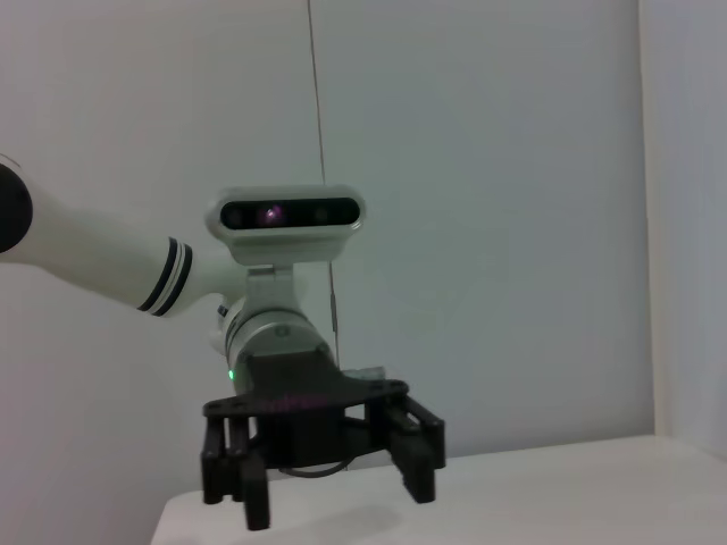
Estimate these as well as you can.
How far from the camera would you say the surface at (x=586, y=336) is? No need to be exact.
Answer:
Roughly 809 millimetres.
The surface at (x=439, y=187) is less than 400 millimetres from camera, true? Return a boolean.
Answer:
False
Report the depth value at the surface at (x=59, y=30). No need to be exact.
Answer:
Roughly 673 millimetres.
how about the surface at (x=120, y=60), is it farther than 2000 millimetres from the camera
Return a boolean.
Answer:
False
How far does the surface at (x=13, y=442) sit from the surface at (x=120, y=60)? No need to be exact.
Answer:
Roughly 401 millimetres.
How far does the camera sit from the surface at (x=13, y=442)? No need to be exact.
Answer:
Roughly 707 millimetres.
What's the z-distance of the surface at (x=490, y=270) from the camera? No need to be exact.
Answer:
Roughly 778 millimetres.
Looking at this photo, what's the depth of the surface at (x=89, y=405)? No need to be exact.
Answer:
Roughly 716 millimetres.
